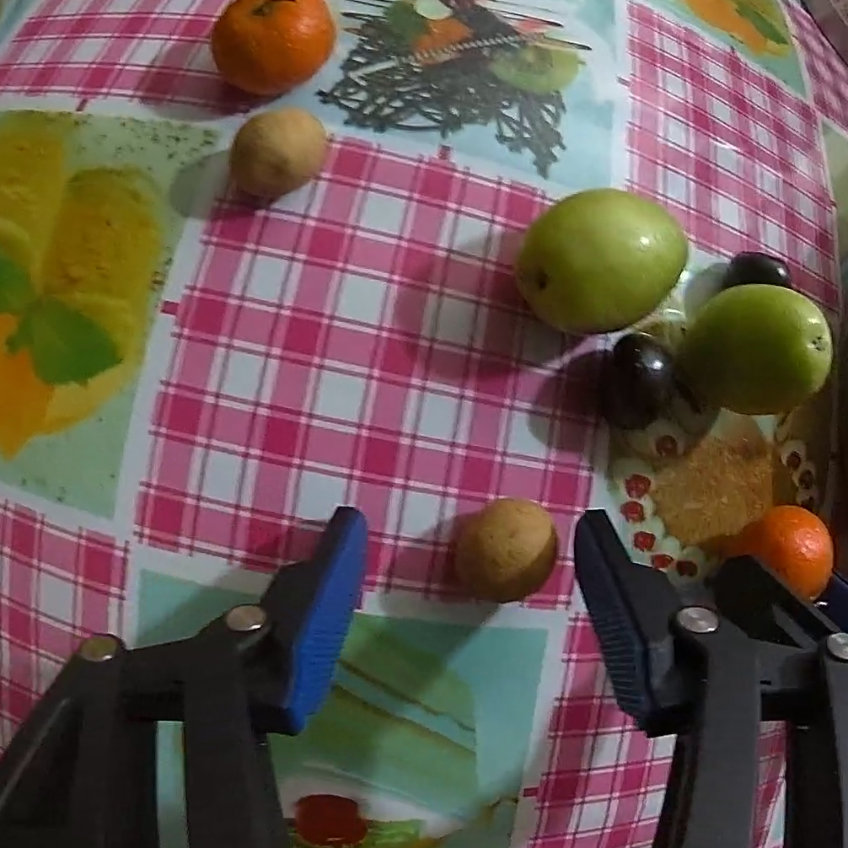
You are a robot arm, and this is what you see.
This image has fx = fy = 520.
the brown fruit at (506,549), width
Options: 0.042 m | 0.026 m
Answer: 0.026 m
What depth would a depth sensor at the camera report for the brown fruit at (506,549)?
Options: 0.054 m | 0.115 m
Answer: 0.115 m
